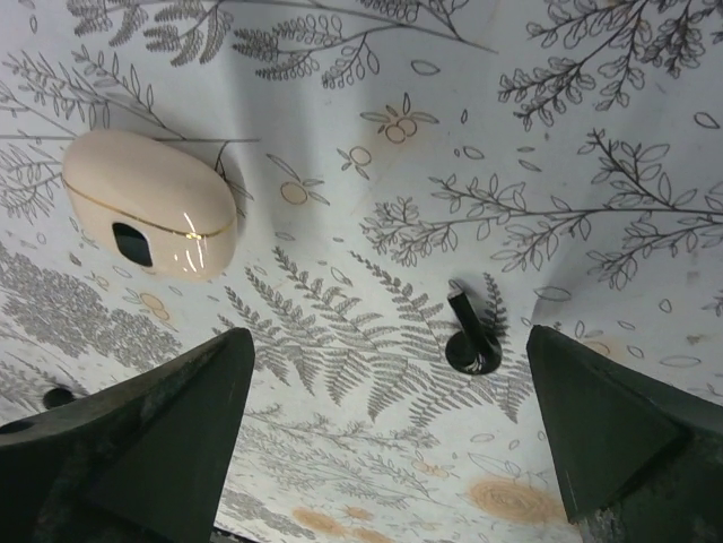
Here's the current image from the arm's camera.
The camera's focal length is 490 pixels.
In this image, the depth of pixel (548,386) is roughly 12.9 centimetres.
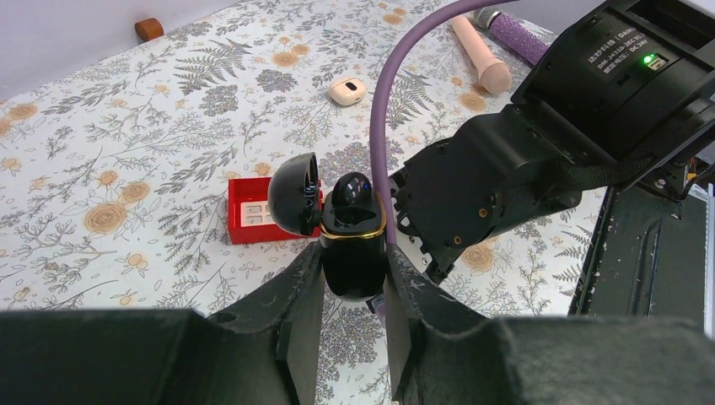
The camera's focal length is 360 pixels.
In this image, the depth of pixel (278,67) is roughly 57.5 centimetres.
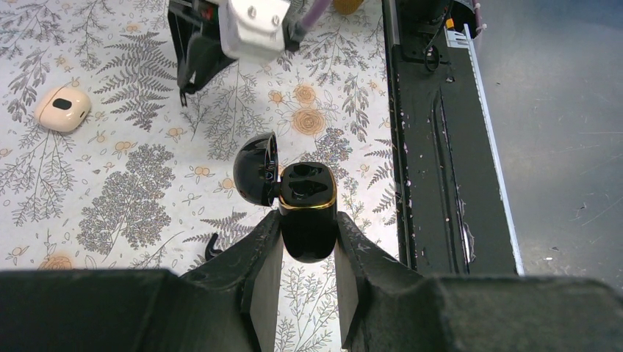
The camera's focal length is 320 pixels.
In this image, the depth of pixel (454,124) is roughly 42.4 centimetres.
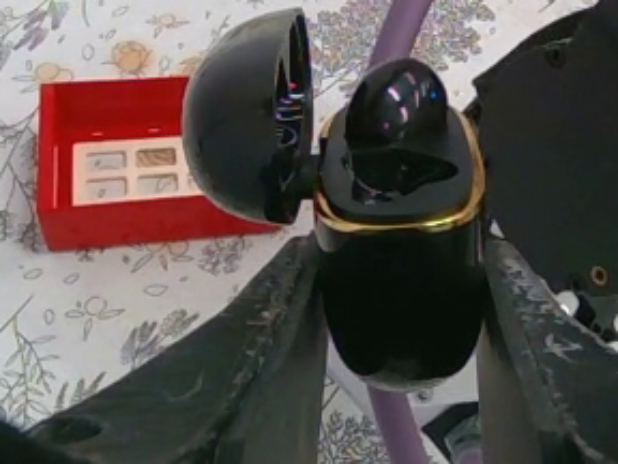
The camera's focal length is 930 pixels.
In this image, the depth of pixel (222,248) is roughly 40.3 centimetres.
